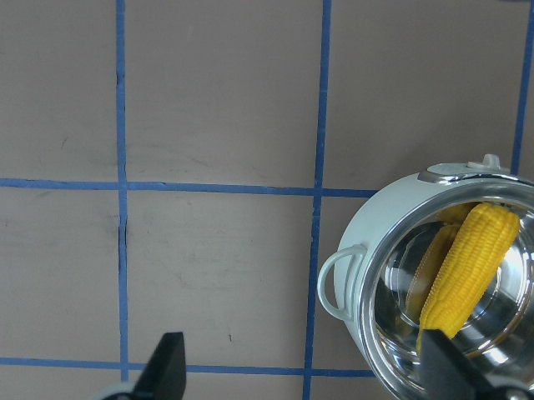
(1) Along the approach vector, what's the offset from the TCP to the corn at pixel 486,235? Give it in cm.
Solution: 23.0 cm.
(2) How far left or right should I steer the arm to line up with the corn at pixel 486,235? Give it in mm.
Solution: 208 mm to the right.
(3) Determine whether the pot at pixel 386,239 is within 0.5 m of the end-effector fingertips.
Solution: Yes.
